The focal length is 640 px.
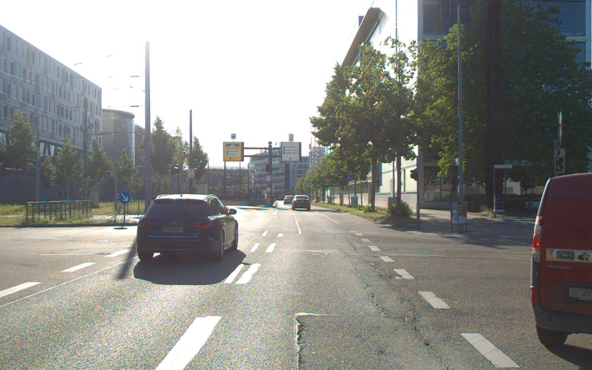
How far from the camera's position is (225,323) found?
25.0 feet

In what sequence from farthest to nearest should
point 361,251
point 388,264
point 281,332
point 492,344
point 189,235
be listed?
point 361,251, point 388,264, point 189,235, point 281,332, point 492,344

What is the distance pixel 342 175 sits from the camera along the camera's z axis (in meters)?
68.9

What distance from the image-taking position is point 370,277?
11.8 meters

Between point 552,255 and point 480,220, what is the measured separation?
30.4m

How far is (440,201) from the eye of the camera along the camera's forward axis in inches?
2269

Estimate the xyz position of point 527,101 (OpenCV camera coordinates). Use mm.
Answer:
(16738, -5738, 45807)

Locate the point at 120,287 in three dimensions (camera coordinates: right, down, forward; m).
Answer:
(-2.81, 1.56, 10.32)

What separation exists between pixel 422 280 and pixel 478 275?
152 cm

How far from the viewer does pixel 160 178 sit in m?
49.3

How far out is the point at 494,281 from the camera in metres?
11.5

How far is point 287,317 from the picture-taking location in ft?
26.5

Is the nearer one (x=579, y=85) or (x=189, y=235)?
(x=189, y=235)

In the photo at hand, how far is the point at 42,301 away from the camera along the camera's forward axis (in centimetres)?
911

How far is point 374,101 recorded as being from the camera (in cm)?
3981

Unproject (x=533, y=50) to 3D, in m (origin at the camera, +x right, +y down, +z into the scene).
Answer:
(17.39, -9.38, 46.41)

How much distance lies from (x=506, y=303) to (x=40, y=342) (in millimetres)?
6195

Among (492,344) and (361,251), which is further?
(361,251)

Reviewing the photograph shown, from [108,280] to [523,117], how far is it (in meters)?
40.7

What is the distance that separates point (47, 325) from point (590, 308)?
586cm

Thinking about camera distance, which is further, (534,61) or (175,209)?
(534,61)

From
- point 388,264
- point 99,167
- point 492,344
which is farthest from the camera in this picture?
point 99,167

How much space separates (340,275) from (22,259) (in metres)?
7.35
